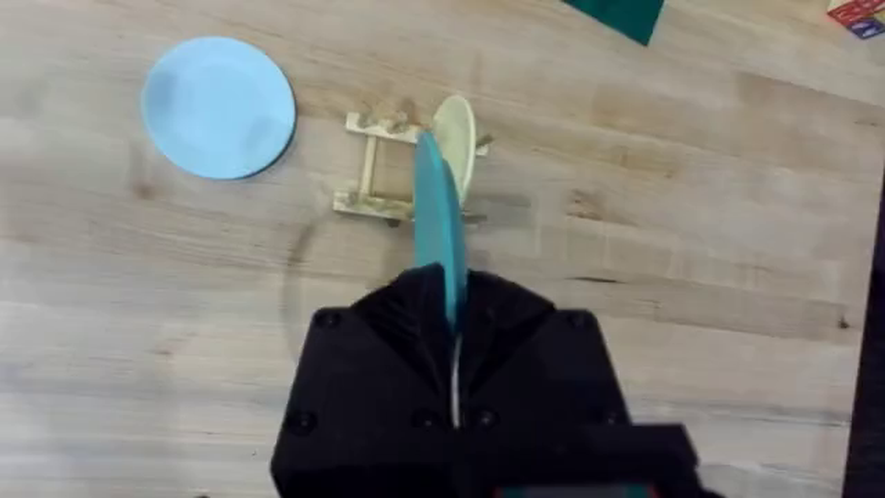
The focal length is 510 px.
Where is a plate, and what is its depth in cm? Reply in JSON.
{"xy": [219, 112], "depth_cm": 41.1}
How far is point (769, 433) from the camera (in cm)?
55.0
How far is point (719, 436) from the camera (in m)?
0.53
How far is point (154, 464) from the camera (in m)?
0.41
